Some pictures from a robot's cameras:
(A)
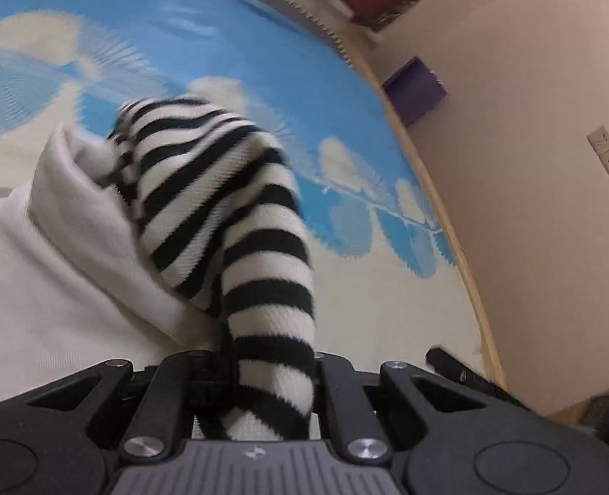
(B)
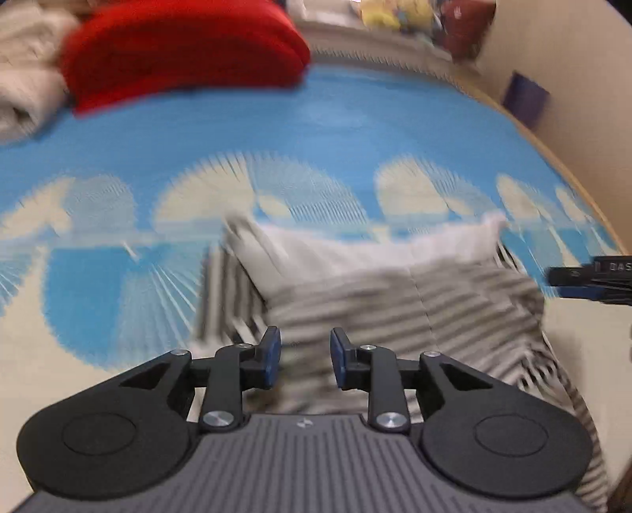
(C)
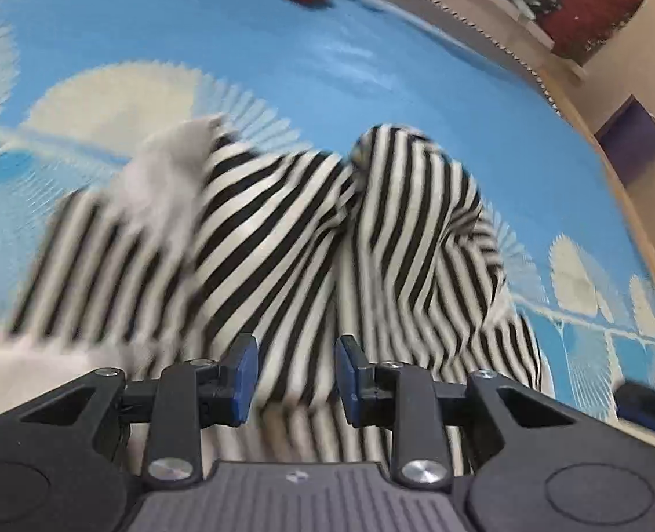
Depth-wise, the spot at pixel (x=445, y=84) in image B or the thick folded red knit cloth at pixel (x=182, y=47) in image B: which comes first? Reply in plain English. The thick folded red knit cloth at pixel (x=182, y=47) in image B, by the look of it.
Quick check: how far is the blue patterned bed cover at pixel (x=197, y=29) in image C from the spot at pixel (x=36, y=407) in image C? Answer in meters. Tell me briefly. Close to 0.47 meters.
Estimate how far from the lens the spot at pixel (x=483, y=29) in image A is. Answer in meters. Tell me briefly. 1.33 meters or so.
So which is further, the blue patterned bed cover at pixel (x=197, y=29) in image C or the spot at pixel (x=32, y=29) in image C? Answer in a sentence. It's the blue patterned bed cover at pixel (x=197, y=29) in image C.
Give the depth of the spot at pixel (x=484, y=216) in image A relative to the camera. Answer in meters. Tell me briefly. Somewhere near 1.34 meters.
